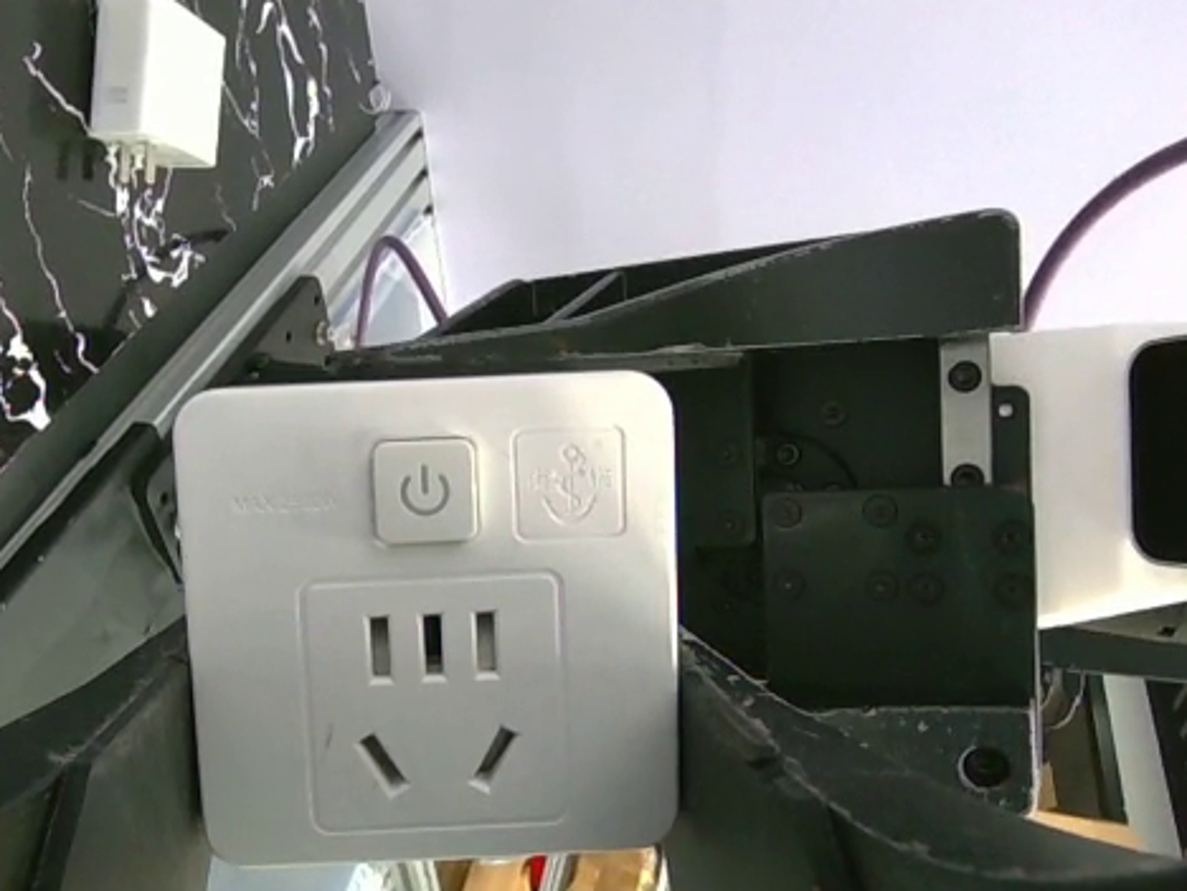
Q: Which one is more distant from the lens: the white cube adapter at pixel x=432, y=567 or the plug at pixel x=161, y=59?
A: plug
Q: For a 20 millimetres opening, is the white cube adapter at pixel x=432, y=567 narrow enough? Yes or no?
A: No
